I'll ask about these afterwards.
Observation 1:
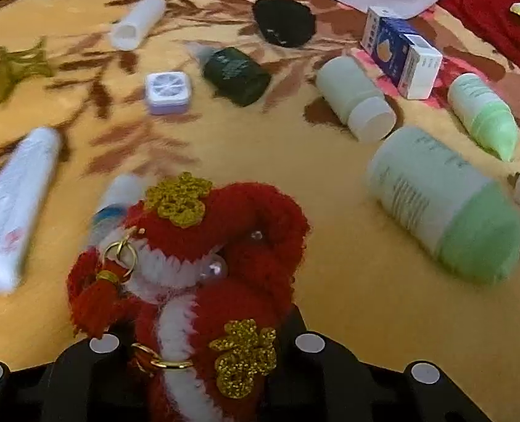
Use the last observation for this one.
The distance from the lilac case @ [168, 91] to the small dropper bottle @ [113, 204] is 134 mm.
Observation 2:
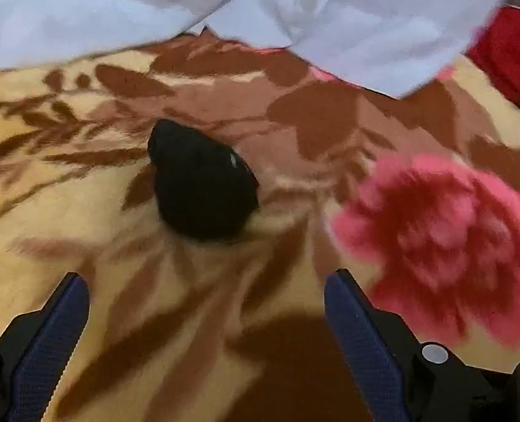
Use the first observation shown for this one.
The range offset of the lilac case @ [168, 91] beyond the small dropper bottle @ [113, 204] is 104 mm.
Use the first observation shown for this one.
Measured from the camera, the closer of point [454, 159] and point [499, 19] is point [454, 159].
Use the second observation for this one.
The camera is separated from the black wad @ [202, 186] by 197 mm.
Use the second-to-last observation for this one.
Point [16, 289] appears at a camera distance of 128 mm.
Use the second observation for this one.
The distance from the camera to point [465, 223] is 255 mm.
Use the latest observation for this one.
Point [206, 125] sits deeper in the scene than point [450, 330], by 80 mm.
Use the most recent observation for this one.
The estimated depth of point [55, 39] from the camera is 299 mm.
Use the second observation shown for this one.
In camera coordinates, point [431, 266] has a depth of 230 mm.
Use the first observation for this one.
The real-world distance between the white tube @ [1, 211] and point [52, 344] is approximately 71 mm.
